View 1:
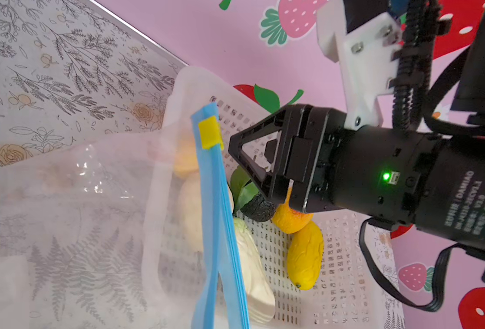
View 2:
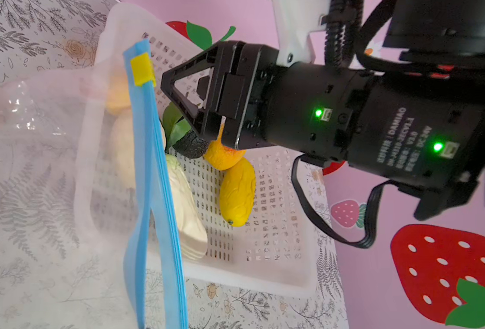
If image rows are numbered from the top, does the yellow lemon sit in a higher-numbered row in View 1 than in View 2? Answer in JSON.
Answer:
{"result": "yes"}
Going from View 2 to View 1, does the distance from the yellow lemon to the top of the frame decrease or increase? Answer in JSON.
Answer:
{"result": "increase"}
